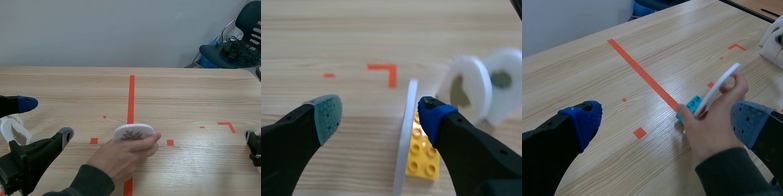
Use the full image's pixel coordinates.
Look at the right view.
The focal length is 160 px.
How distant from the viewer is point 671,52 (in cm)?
45.9

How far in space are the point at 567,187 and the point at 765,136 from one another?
0.973 feet

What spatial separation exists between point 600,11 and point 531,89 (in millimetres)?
1013

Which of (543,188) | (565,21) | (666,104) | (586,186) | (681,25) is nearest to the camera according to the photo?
(543,188)

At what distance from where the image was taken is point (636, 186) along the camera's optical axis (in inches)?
10.43

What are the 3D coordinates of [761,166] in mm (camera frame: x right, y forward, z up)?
(194, 285, -117)

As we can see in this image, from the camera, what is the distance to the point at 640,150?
0.298 metres

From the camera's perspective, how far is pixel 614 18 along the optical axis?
135.6 centimetres

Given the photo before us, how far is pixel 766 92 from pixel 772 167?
1.217 feet

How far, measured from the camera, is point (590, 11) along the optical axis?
1.075 m

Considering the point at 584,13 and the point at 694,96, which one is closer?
the point at 694,96

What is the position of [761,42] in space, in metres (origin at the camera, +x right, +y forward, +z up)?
(0.323, 0.474, 0.176)

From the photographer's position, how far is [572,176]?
27.2 centimetres

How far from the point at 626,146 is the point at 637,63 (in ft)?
0.741

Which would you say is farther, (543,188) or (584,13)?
(584,13)

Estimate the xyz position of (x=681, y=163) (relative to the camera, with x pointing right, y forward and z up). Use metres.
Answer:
(0.050, 0.286, -0.113)

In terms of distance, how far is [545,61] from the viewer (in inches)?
17.02

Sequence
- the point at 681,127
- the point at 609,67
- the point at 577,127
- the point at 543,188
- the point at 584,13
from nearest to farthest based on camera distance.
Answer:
the point at 543,188, the point at 577,127, the point at 681,127, the point at 609,67, the point at 584,13

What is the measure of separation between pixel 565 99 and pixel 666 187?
11.11 inches

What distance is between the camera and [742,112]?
98mm

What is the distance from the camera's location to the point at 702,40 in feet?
1.617

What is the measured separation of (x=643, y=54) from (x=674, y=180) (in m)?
0.330

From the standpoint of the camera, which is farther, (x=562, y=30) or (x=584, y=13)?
(x=584, y=13)
